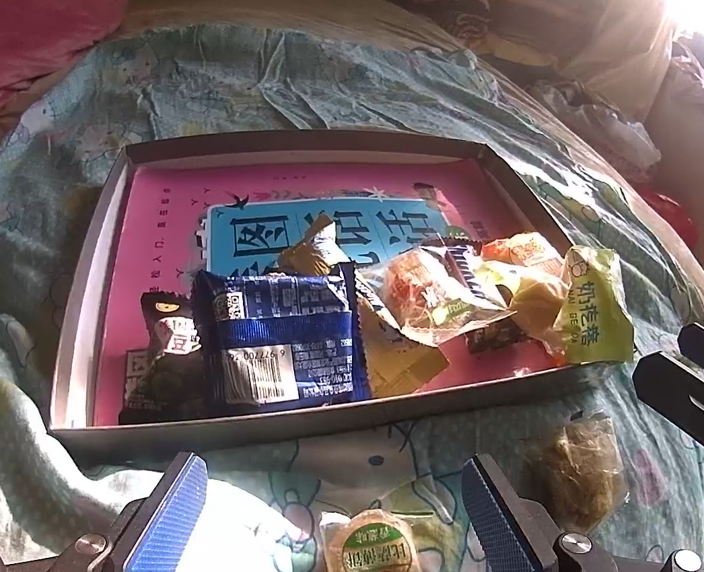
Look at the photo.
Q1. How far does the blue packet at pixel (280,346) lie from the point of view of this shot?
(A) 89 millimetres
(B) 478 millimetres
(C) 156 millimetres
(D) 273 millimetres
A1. C

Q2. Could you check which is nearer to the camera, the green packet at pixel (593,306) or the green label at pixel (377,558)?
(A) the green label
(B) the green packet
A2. A

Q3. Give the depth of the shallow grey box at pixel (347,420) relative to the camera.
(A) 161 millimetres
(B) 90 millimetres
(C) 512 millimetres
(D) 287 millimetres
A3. A

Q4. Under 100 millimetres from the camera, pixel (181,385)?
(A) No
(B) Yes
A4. A

